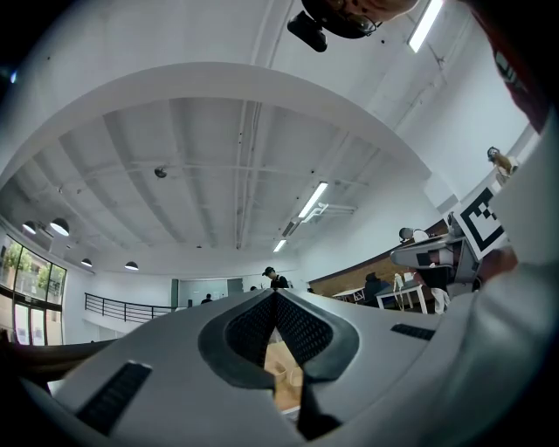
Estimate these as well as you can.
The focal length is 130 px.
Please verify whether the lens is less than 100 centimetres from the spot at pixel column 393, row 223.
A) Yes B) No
B)
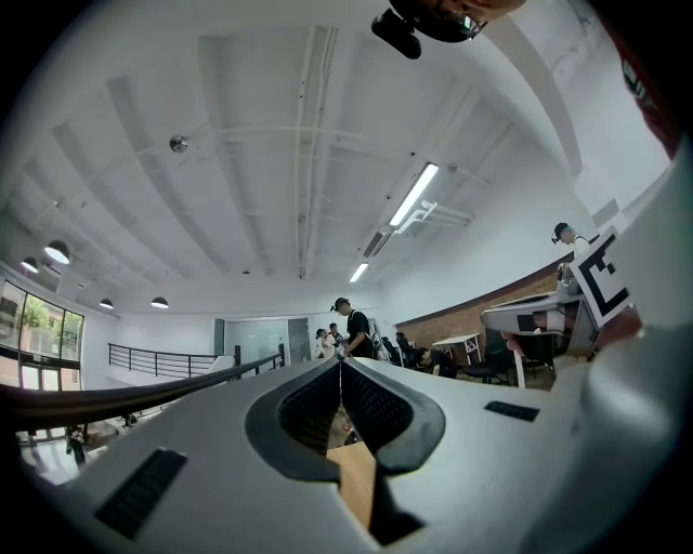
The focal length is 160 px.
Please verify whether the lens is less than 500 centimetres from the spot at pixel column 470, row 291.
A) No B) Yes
B)
